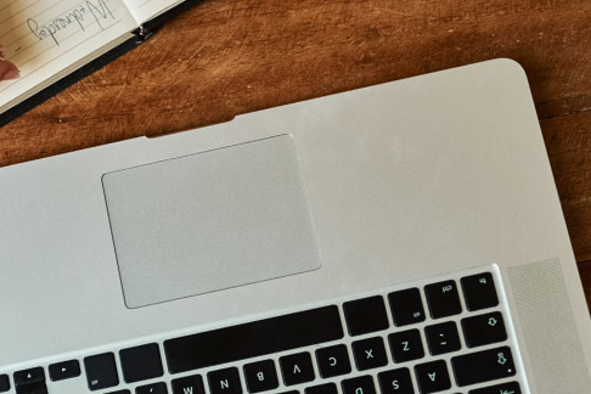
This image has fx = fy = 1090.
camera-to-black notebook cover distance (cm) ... 61.7
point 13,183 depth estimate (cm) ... 59.5
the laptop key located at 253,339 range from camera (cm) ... 57.4
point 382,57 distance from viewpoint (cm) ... 61.5
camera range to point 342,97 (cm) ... 59.5
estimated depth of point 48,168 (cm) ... 59.6
